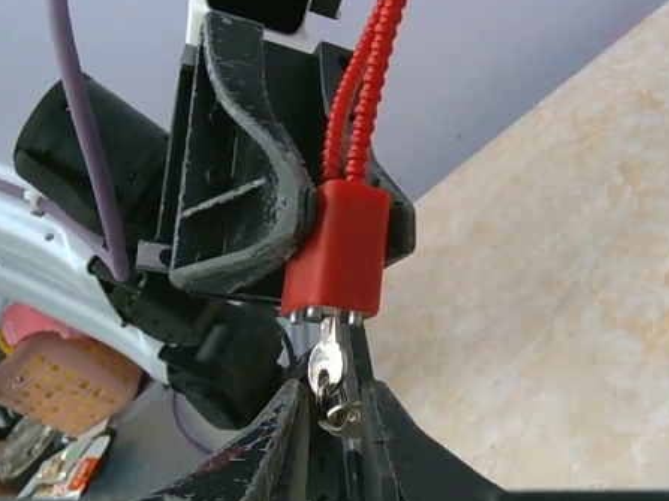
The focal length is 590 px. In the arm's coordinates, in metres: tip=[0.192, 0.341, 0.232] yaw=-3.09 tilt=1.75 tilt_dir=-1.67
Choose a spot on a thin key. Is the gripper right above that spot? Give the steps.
Thin key: at (325, 371)
Where the gripper would land: (338, 389)
Gap right in the picture ≈ 0.002 m
Gap up in the picture ≈ -0.001 m
Picture right, in the arm's axes = (cos(yaw), sin(yaw)) = (cos(-3.09), sin(-3.09)) = (-0.999, -0.052)
Picture up, in the arm's axes = (-sin(yaw), cos(yaw)) = (0.052, -0.999)
Move = gap right * picture right + gap up * picture up = 0.002 * (-0.999, -0.052) + (-0.001) * (0.052, -0.999) = (-0.002, 0.001) m
New position = tip + move = (0.192, 0.341) + (-0.002, 0.001) = (0.190, 0.342) m
Distance to move = sqrt((-0.002)^2 + 0.001^2) = 0.002 m
Lined up (within 0.02 m)? 0.002 < 0.02, so yes
